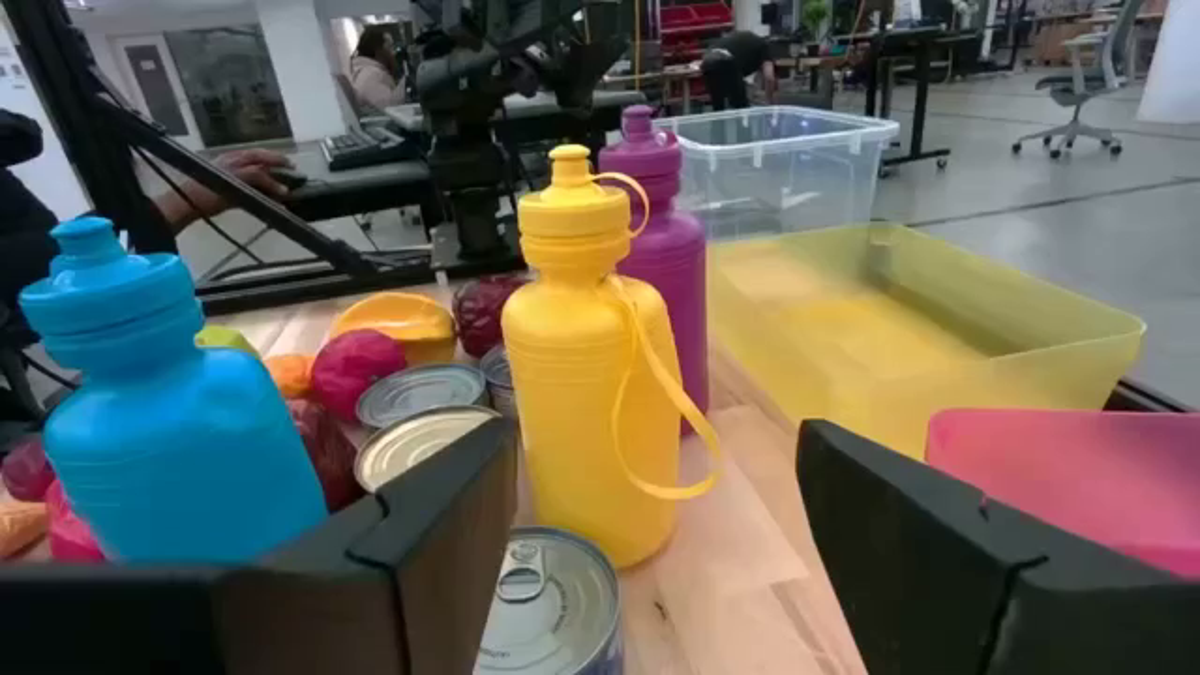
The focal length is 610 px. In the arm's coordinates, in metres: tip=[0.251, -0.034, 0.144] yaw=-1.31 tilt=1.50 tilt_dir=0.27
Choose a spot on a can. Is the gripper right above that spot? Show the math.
Can: at (544, 600)
Going straight down, the gripper lands: below the picture
Gap right in the picture ≈ -0.046 m
Gap up in the picture ≈ 0.087 m
Picture right, in the arm's axes = (cos(yaw), sin(yaw)) = (cos(-1.31), sin(-1.31)) = (0.258, -0.966)
Picture up, in the arm's axes = (-sin(yaw), cos(yaw)) = (0.966, 0.258)
Move = gap right · picture right + gap up · picture up = -0.046 · (0.258, -0.966) + 0.087 · (0.966, 0.258) = (0.072, 0.067) m
Goal = tip + move = (0.251, -0.034) + (0.072, 0.067) = (0.323, 0.033) m
Length of the move = √(0.072² + 0.067²) = 0.098 m
Lined up (within 0.02 m)? 0.098 ≥ 0.02, so no
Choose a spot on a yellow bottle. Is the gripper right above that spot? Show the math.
Yellow bottle: at (591, 357)
Going straight down, the gripper lands: below the picture
Gap right in the picture ≈ -0.020 m
Gap up in the picture ≈ 0.132 m
Picture right, in the arm's axes = (cos(yaw), sin(yaw)) = (cos(-1.31), sin(-1.31)) = (0.258, -0.966)
Picture up, in the arm's axes = (-sin(yaw), cos(yaw)) = (0.966, 0.258)
Move = gap right · picture right + gap up · picture up = -0.020 · (0.258, -0.966) + 0.132 · (0.966, 0.258) = (0.122, 0.053) m
Goal = tip + move = (0.251, -0.034) + (0.122, 0.053) = (0.373, 0.019) m
Length of the move = √(0.122² + 0.053²) = 0.133 m
Lined up (within 0.02 m)? 0.133 ≥ 0.02, so no
